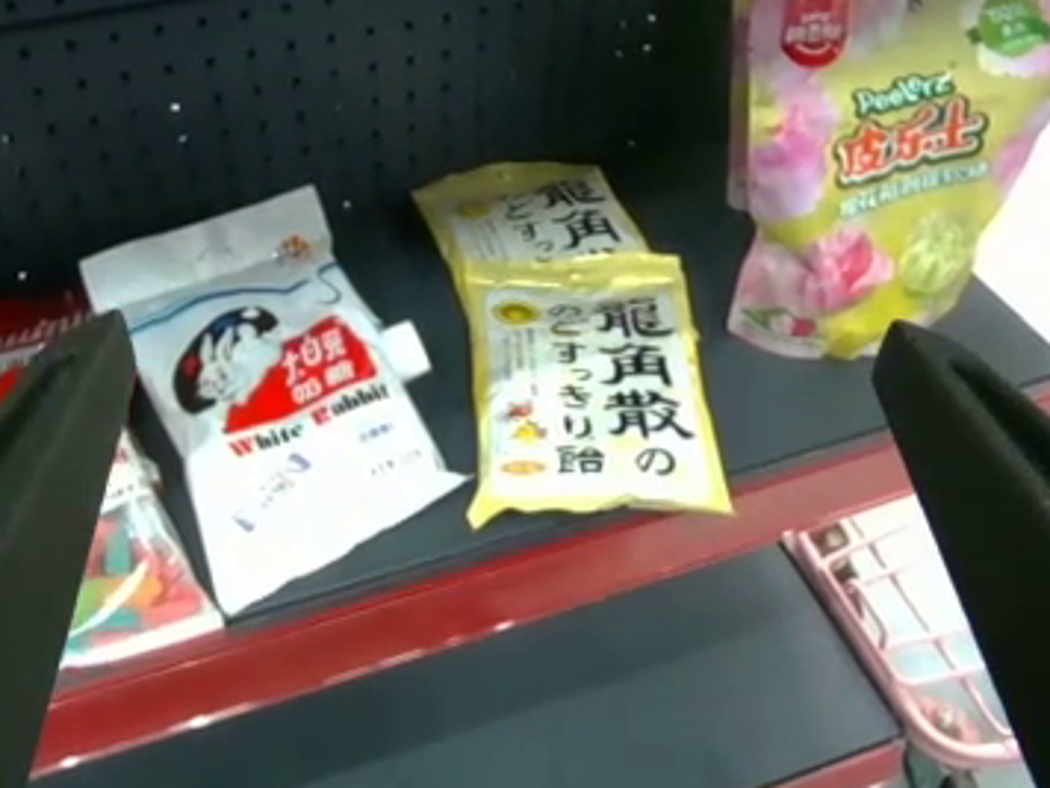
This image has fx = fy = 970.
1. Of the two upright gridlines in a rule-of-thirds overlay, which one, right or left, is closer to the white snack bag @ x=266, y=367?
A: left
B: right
A
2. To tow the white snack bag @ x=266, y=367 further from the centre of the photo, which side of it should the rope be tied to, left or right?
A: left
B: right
A
